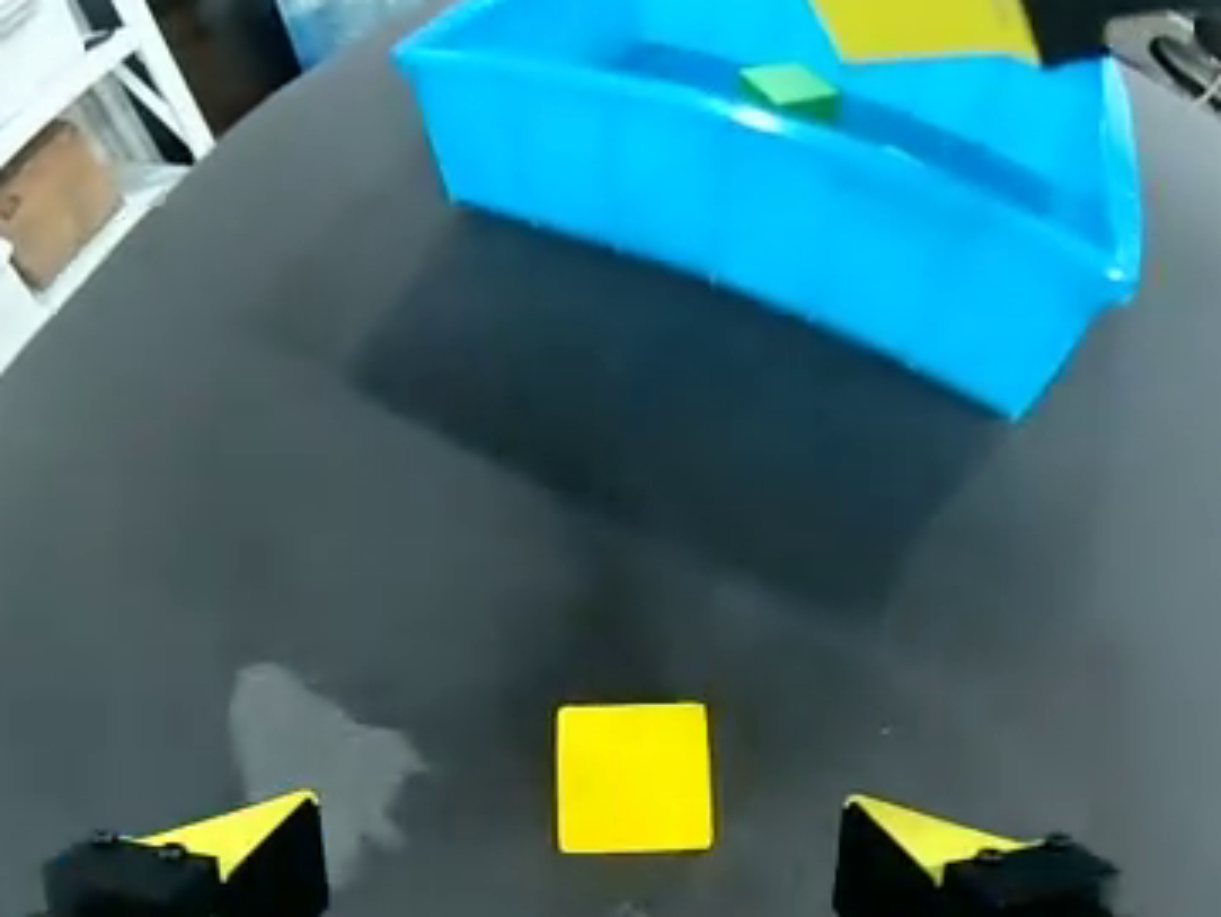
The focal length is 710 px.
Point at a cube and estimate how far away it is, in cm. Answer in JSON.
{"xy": [630, 779], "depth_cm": 13.5}
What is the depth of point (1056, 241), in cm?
13.1
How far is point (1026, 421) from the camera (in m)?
0.194
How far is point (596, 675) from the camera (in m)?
0.175
